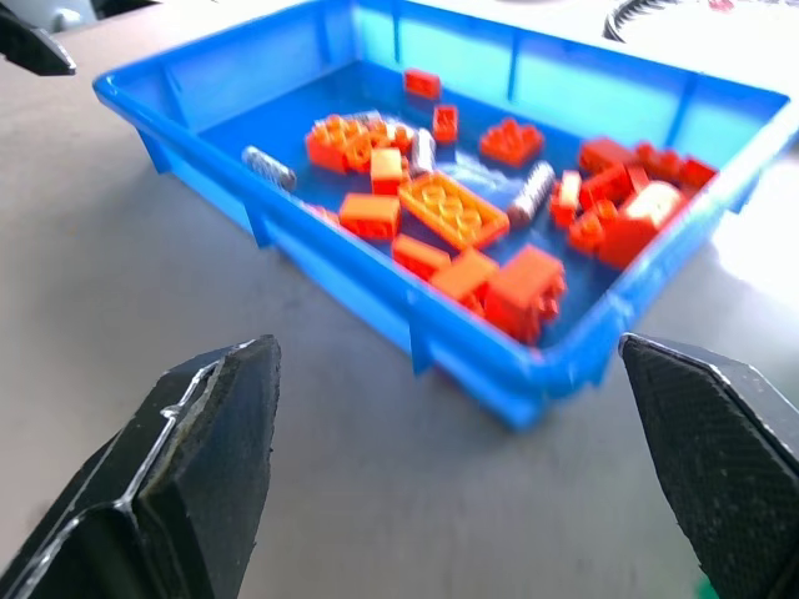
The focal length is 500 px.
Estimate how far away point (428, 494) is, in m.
0.172
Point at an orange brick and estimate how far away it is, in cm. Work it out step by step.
Position in the image: (367, 215)
Endpoints: (338, 214), (398, 219)
Apparent size = sqrt((398 - 338)**2 + (219 - 214)**2) = 60 px
Physical size ~ 3.3 cm
Distance from the camera = focal length * physical size / apparent size = 500 * 3.3 / 60 = 27.5 cm
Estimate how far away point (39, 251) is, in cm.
29.9
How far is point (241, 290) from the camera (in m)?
0.253
